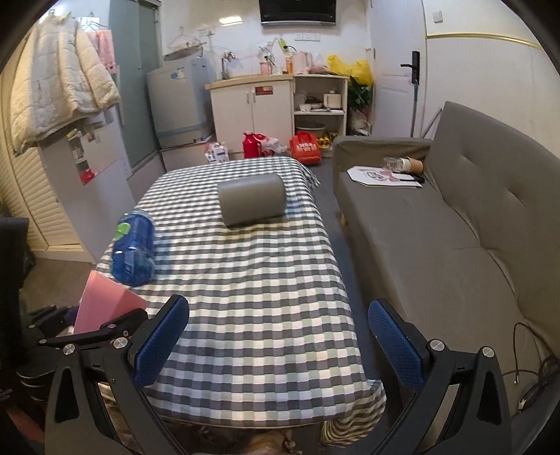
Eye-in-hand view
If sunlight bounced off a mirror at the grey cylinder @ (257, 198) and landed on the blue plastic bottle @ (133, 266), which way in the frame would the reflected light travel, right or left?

Left.

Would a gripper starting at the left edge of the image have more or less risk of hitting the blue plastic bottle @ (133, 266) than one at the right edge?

More.

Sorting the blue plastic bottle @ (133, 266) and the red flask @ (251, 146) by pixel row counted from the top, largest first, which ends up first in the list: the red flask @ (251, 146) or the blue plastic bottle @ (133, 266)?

The blue plastic bottle.

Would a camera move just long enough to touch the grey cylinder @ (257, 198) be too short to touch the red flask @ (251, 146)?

Yes.

